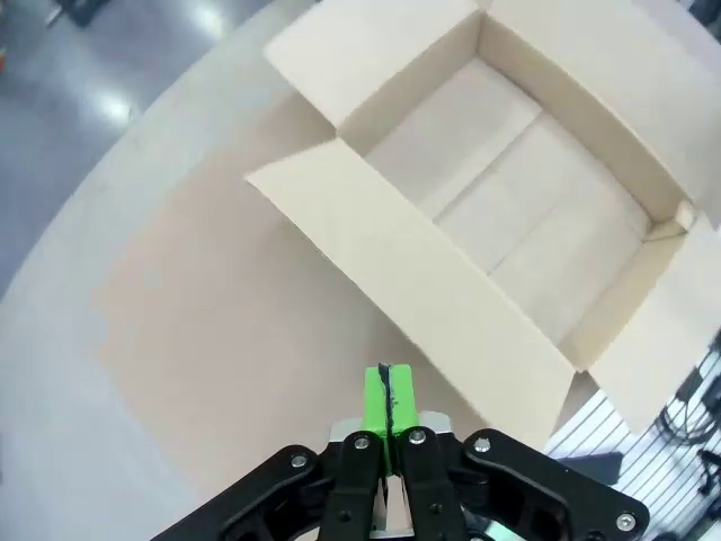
1. Could you estimate how far the surface at (240, 90) is from the camera (cm)? A rough figure will do. Don't use digits.
one hundred forty-four centimetres
2. Which one is farther, camera-wise: the surface at (221, 59) or the surface at (215, 381)?
the surface at (221, 59)
3. how far away is the surface at (254, 498) from the surface at (242, 102)
Answer in cm. A rough figure will do. Don't use digits.
one hundred fifty-eight centimetres
4. What distance separates the surface at (254, 498) from the camera (cm)? A rough figure will do. Don't use digits.
nine centimetres
5. Is it the surface at (390, 250) or the surface at (242, 102) that's closer to the camera?
the surface at (390, 250)
6. Looking at this photo, what's the depth of the surface at (37, 158) (cm)? A rough figure will do. Don't use digits.
one hundred sixty-five centimetres
7. Estimate, in the real 3D scene, the distance from the surface at (221, 59) to the surface at (215, 381). Answer in cm. A rough figure will do. Don't use digits.
one hundred forty-six centimetres
8. How far are the surface at (240, 90) and the surface at (390, 250) from each other (cm)? A rough figure will do. Don't use digits.
one hundred thirty-nine centimetres
